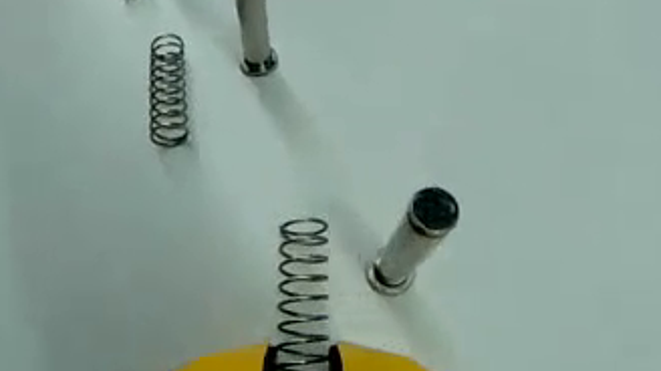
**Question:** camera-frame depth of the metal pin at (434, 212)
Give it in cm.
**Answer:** Somewhere near 9.2 centimeters.

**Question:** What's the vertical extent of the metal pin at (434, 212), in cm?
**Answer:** Its top is 5.6 centimeters up.

